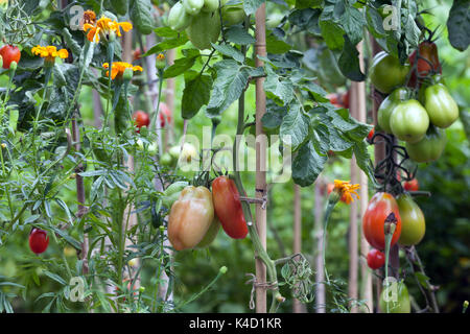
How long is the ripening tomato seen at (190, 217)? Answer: roughly 3.3in
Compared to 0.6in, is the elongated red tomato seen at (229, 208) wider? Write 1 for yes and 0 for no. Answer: 1
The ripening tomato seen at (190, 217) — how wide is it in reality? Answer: roughly 2.1in
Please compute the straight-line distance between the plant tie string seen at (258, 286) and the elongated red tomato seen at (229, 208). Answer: roughly 4.2in
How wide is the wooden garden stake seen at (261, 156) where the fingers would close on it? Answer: roughly 0.4in
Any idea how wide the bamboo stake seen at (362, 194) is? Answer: roughly 0.4in
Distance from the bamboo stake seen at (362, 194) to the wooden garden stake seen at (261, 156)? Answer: roughly 20.9in
